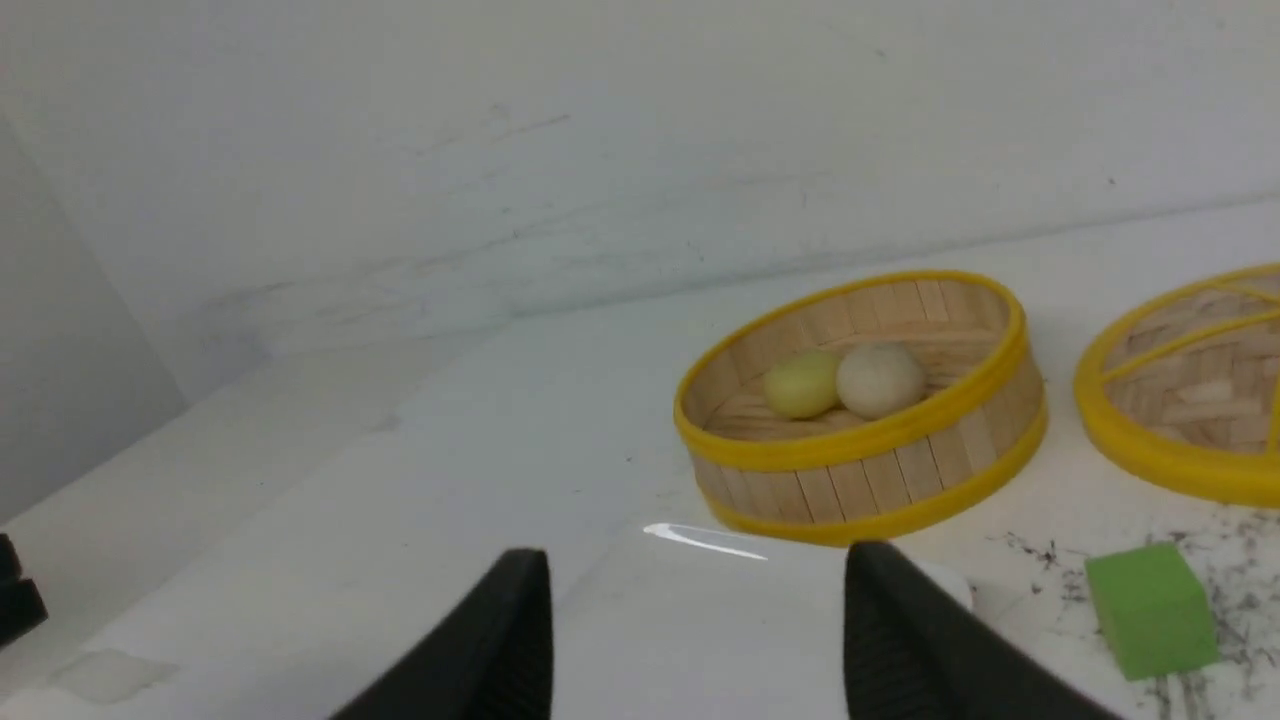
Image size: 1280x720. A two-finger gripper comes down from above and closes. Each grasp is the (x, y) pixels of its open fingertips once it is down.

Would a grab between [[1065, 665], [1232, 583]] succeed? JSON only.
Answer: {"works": true}

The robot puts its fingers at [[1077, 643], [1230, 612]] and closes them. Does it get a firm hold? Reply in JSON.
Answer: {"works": true}

